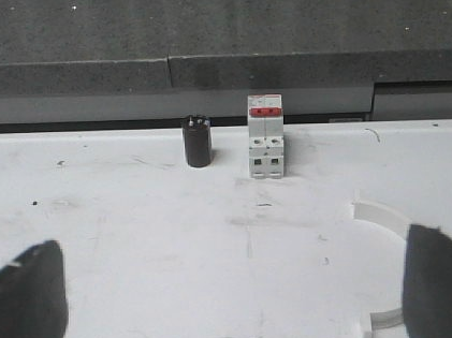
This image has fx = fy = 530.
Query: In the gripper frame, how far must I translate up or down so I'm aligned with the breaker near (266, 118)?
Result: 9.6 cm down
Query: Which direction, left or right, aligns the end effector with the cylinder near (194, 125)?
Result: Left
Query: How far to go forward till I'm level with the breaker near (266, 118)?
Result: 39.1 cm
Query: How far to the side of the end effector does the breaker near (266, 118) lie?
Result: 3.2 cm to the right
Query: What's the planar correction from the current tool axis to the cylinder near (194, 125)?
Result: 4.1 cm to the left; 11.1 cm down
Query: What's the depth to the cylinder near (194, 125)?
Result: 54.3 cm
